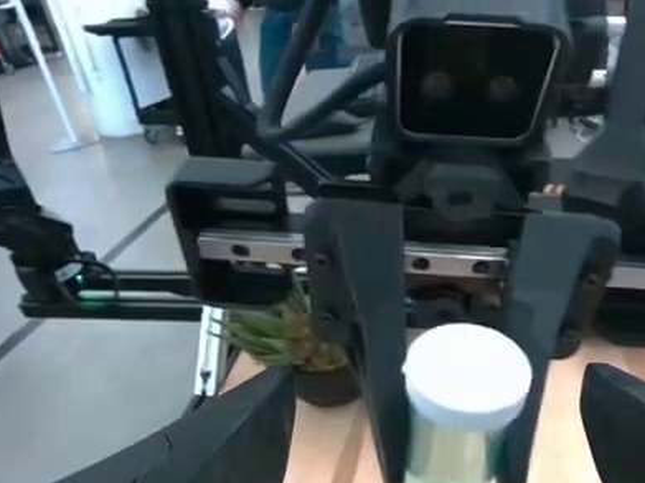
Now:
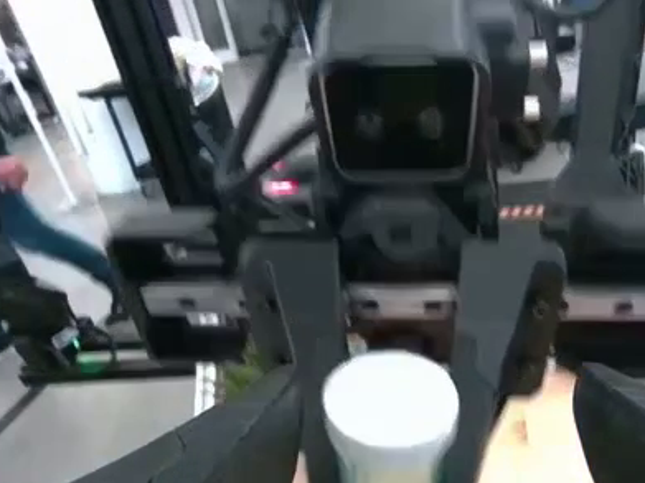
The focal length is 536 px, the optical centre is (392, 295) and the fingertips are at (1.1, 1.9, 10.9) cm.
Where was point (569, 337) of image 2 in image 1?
[605, 305]
